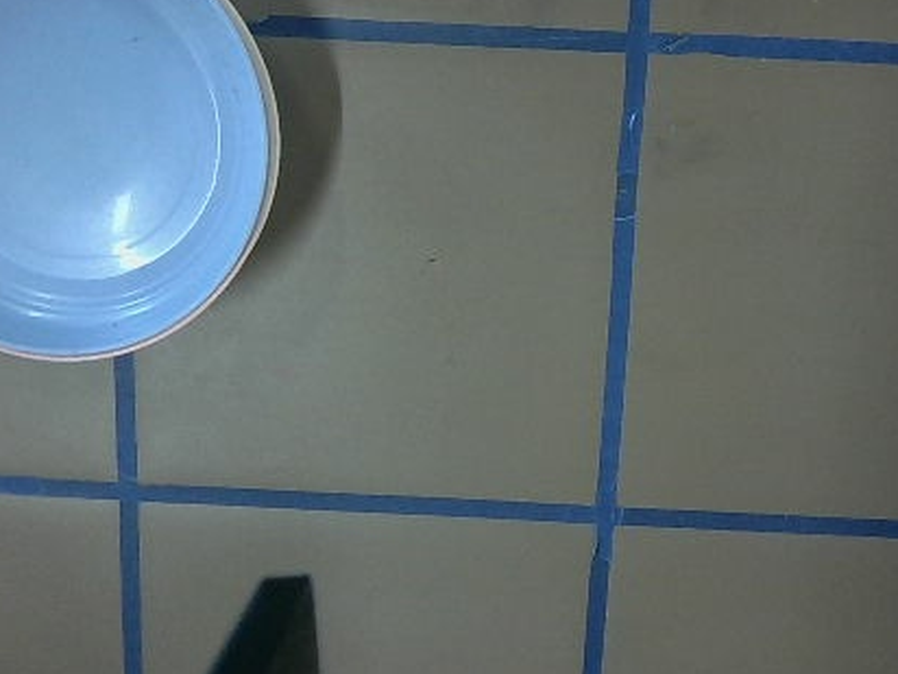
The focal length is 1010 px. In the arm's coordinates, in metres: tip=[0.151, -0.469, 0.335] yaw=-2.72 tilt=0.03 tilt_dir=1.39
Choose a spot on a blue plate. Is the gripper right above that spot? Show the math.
Blue plate: pixel (62, 114)
Going straight down, the gripper lands at: (582, 265)
Gap right in the image ≈ -0.246 m
Gap up in the image ≈ 0.079 m
Image right, in the arm's axes = (cos(yaw), sin(yaw)) = (cos(-2.72), sin(-2.72)) = (-0.912, -0.409)
Image up, in the arm's axes = (-sin(yaw), cos(yaw)) = (0.409, -0.912)
Move = gap right × image right + gap up × image up = -0.246 × (-0.912, -0.409) + 0.079 × (0.409, -0.912) = (0.257, 0.029) m
Goal = tip + move = (0.151, -0.469) + (0.257, 0.029) = (0.408, -0.440) m
Length of the move = √(0.257² + 0.029²) = 0.259 m
Lined up (within 0.02 m)? 0.259 ≥ 0.02, so no
